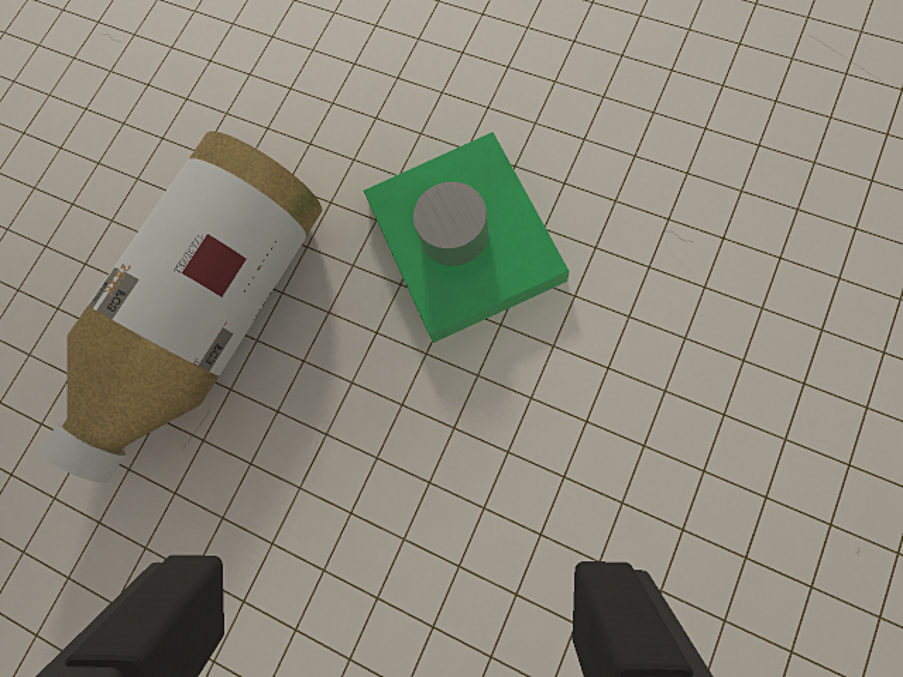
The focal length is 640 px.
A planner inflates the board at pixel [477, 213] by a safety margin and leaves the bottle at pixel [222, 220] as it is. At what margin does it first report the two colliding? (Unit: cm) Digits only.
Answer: 2
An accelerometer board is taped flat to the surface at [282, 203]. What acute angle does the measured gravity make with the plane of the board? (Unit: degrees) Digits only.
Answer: 32
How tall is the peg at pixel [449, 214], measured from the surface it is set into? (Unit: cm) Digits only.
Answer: 2
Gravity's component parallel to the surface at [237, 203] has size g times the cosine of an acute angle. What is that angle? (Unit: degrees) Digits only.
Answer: 61
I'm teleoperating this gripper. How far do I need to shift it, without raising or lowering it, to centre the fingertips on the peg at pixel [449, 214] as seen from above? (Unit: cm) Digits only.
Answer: 15
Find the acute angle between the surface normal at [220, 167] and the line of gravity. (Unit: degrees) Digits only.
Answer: 2
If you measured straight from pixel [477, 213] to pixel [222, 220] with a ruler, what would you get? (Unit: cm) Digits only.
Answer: 11
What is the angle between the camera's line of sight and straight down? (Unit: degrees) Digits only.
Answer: 17
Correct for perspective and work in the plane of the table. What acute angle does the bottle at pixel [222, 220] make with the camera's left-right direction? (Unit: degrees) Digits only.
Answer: 61
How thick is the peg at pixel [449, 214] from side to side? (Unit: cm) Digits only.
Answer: 3
